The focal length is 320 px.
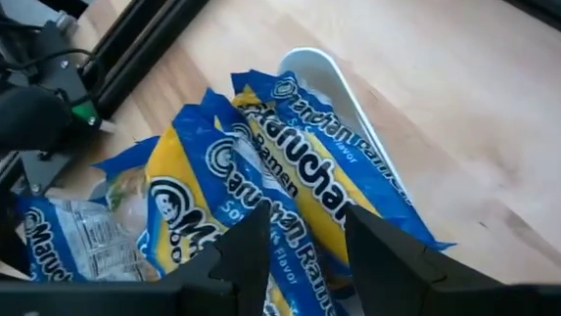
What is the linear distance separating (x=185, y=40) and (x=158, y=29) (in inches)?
1.18

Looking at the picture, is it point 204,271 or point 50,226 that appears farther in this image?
point 50,226

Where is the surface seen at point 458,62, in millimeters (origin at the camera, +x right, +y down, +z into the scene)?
(117, -63, 208)

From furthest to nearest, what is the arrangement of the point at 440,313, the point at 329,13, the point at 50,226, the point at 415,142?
1. the point at 329,13
2. the point at 415,142
3. the point at 50,226
4. the point at 440,313

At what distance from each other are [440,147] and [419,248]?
150 mm

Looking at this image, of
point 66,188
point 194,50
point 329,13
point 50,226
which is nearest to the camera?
point 50,226

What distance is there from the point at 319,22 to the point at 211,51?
4.43 inches

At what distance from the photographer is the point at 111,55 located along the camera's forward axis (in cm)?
36.1

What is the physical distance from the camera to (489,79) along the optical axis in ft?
0.649

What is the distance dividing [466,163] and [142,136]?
0.297 meters

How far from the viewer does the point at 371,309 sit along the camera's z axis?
0.081 meters

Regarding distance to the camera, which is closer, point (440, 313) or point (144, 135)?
point (440, 313)

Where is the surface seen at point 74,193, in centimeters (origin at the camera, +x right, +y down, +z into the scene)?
(-24.1, 4.1, 36.3)

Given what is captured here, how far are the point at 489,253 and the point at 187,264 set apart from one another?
18.2 centimetres

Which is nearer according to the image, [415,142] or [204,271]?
[204,271]

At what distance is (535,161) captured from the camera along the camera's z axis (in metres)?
0.178

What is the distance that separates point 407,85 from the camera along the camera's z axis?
220 mm

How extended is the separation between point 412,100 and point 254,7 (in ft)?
0.576

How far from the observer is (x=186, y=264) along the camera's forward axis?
65 mm

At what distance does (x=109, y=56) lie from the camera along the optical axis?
360 mm

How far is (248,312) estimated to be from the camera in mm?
69

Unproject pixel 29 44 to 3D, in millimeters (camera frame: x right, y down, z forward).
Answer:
(-332, -150, 412)

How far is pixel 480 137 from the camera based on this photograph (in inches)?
7.60
